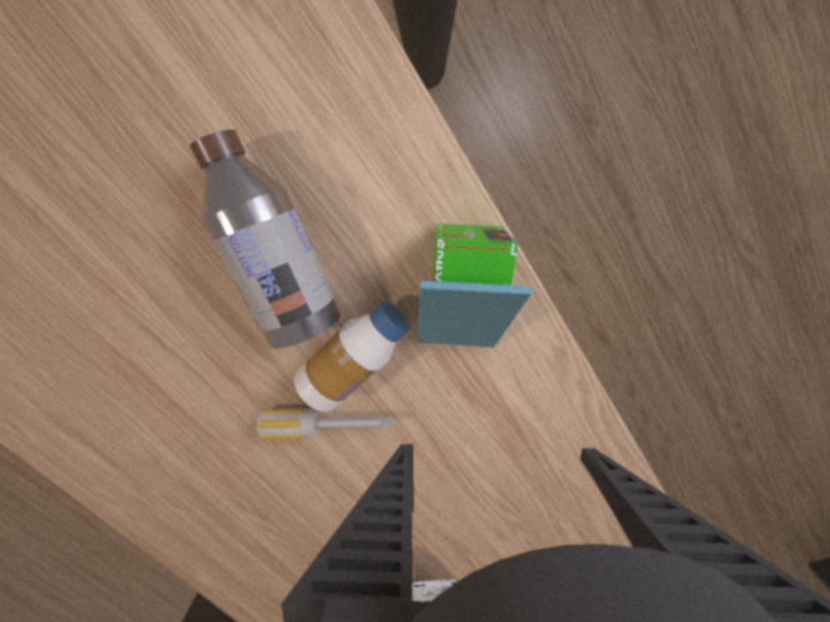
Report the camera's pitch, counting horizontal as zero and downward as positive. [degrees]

69 deg

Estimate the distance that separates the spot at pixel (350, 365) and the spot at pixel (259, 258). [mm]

97 millimeters

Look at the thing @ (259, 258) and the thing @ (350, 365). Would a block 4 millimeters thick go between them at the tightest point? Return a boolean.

true

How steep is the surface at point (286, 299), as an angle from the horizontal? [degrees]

20 deg

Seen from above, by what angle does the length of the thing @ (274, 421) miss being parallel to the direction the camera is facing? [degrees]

81 deg

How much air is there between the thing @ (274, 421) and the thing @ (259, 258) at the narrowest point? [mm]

78 millimeters

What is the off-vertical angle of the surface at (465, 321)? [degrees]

44 deg

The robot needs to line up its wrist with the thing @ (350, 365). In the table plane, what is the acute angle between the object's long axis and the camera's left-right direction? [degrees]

44 deg

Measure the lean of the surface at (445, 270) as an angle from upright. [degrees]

90 deg

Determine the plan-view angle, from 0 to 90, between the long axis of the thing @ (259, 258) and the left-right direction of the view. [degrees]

72 deg

